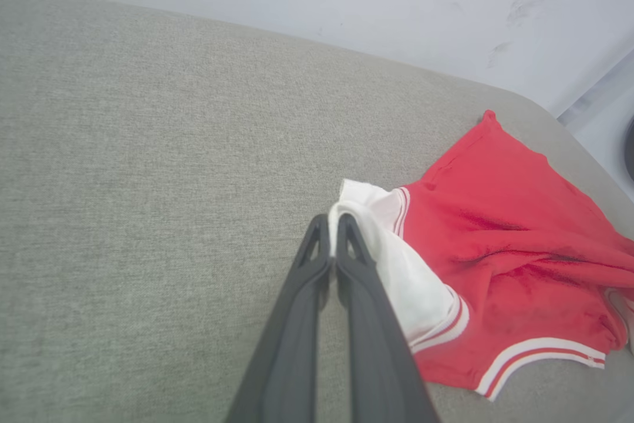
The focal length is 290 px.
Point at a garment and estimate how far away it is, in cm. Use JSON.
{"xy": [557, 284], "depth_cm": 25.0}
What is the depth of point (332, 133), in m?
0.262
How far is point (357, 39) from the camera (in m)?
0.603
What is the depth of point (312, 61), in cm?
33.2
